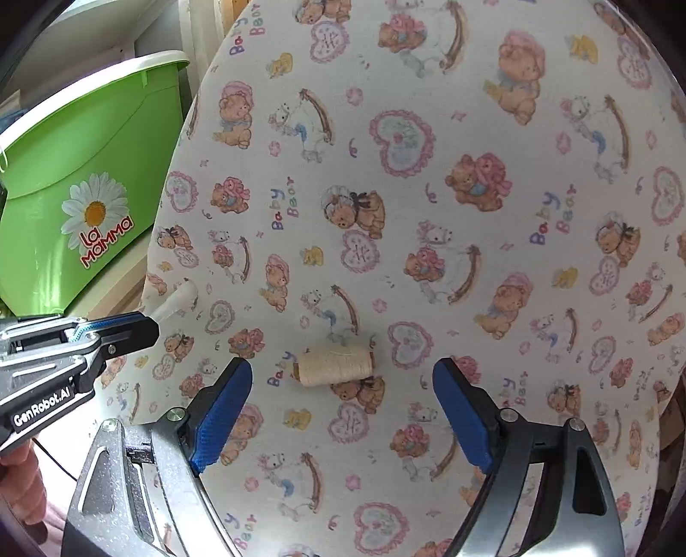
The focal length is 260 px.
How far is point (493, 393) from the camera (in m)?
0.16
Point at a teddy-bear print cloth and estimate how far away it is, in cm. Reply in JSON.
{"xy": [418, 181], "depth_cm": 12.6}
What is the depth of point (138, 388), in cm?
17.5
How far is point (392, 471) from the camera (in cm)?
13.1
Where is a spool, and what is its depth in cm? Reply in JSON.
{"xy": [339, 364], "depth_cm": 17.7}
